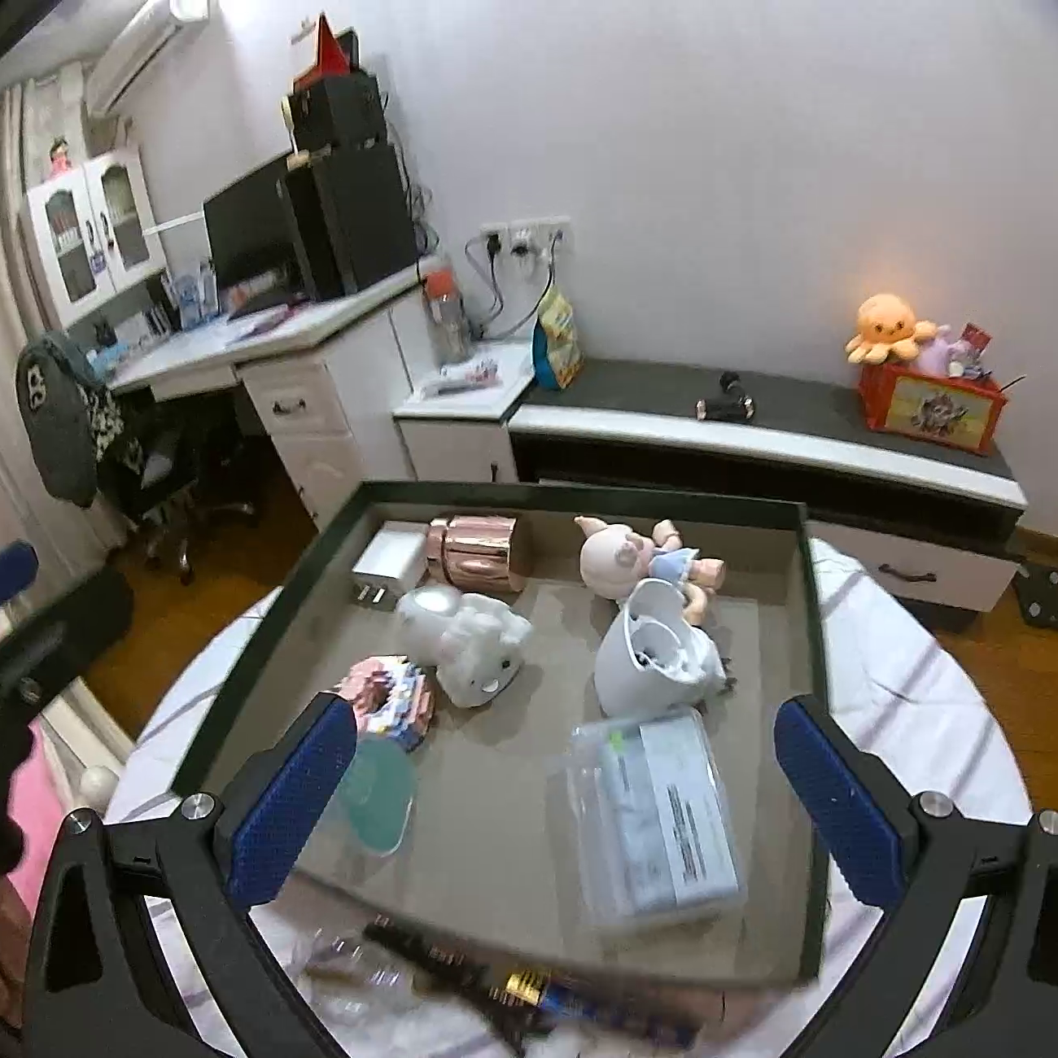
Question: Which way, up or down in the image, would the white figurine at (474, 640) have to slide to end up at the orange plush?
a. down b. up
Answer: b

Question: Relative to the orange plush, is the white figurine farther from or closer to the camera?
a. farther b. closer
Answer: b

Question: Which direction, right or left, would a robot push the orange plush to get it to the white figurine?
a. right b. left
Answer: b

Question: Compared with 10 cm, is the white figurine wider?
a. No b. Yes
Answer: a

